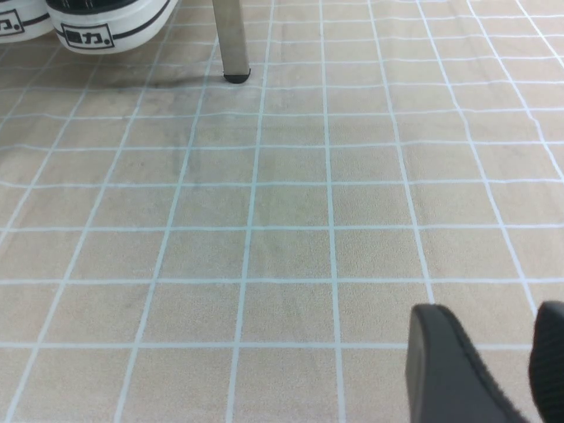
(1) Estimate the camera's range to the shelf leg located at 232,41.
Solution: 41.7 centimeters
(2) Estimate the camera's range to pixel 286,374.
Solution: 24.7 centimeters
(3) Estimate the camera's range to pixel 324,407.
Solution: 23.5 centimeters
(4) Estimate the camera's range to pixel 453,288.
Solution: 28.1 centimeters
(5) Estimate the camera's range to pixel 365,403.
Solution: 23.5 centimeters
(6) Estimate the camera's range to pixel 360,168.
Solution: 35.5 centimeters
